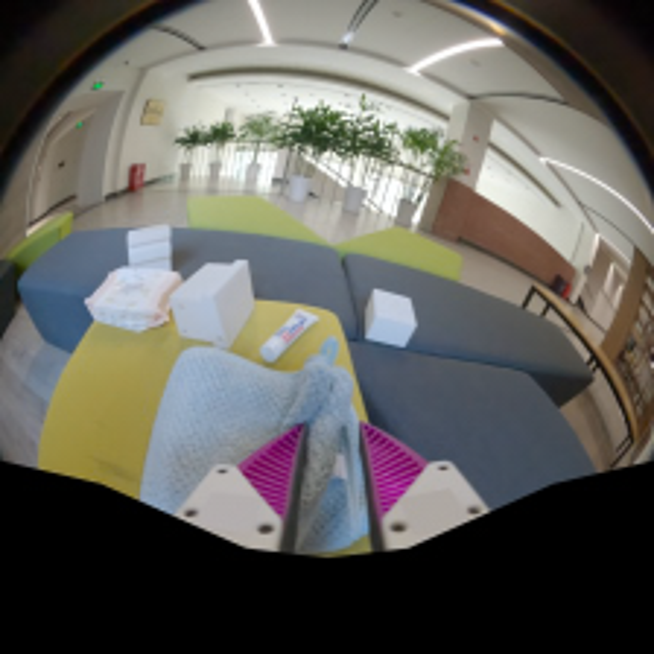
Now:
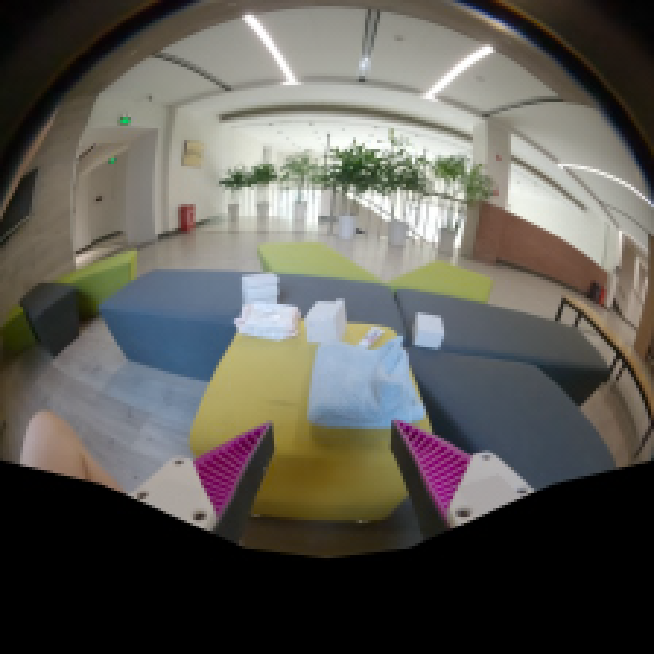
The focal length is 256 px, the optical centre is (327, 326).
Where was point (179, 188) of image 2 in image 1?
[133, 147]
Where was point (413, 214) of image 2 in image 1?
[371, 184]
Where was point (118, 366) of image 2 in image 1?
[37, 349]
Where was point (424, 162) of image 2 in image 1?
[393, 130]
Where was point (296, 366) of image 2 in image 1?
[147, 388]
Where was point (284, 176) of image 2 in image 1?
[242, 136]
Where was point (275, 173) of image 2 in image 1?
[234, 133]
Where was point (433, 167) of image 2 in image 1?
[402, 137]
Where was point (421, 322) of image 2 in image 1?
[381, 304]
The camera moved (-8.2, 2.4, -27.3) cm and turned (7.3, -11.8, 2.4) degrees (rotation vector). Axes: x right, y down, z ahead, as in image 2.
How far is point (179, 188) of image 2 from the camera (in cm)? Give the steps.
In image 1: (133, 147)
Lens distortion: too large to triangulate
Depth ≈ 422.8 cm
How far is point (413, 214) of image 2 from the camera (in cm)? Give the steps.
In image 1: (371, 184)
Lens distortion: too large to triangulate
Depth ≈ 456.7 cm
